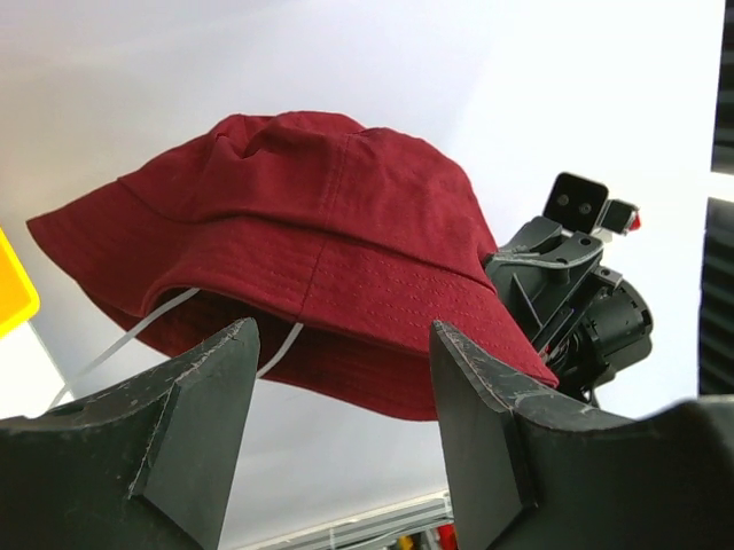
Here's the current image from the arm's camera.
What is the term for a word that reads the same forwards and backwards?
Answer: A palindrome.
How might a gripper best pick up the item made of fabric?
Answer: Pinch its brim gently.
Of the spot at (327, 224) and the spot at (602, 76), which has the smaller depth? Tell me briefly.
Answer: Should be the spot at (327, 224).
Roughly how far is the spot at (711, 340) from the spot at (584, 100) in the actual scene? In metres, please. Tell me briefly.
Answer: Close to 2.355 m.
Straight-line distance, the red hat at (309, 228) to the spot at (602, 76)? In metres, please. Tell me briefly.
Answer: Looks like 0.565 m.
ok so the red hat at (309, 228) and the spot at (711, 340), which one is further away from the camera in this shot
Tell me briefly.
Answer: The spot at (711, 340) is the more distant one.
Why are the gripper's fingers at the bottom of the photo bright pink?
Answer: They are not pink; they are black.
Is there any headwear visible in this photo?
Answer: Yes, a hat is visible in the middle of the photo.
